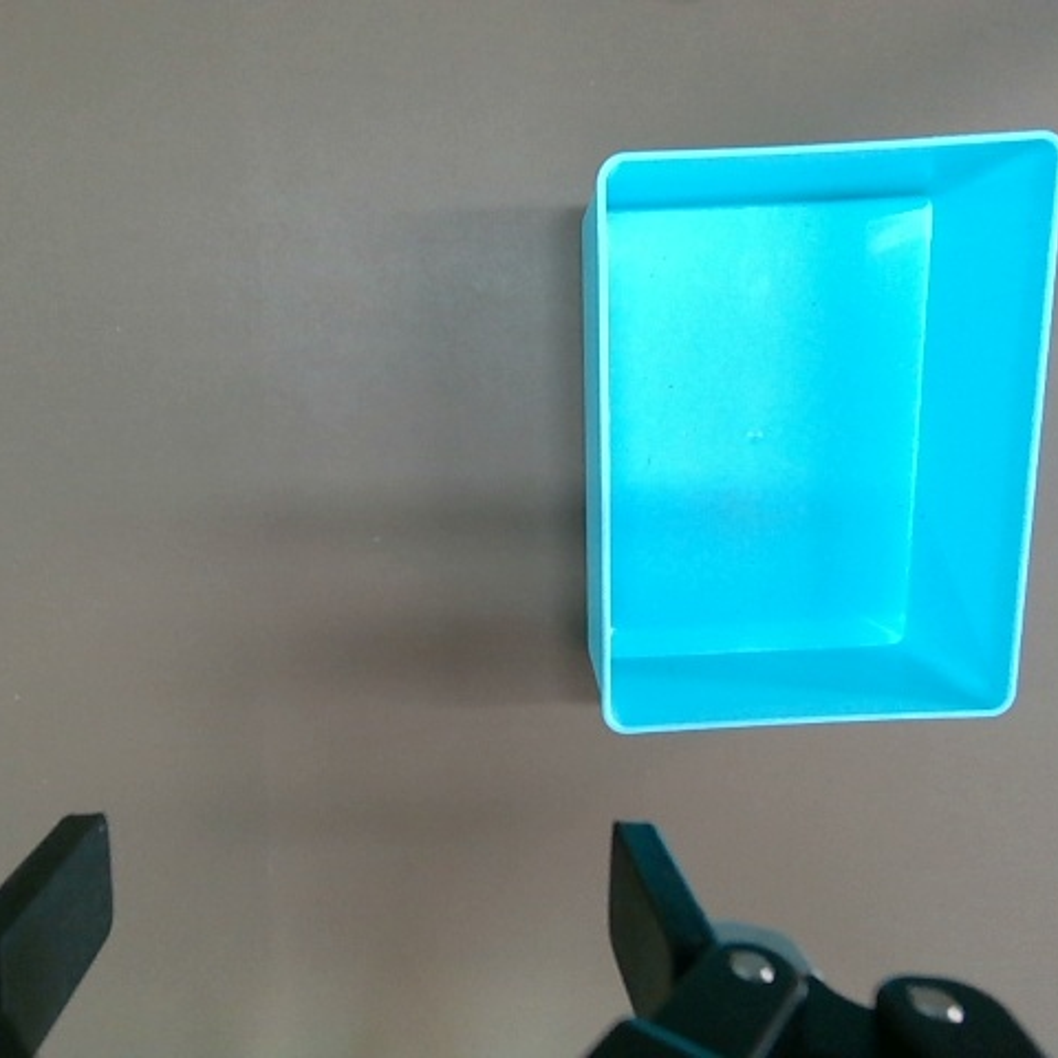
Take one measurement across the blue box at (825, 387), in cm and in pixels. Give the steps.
Real size ≈ 32.0 cm
Edges: (823, 146), (830, 719)
Size in the image = √((830 − 823)² + (719 − 146)²) = 573 px
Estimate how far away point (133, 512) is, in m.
0.578
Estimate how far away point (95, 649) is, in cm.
59.7
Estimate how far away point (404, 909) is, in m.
0.635
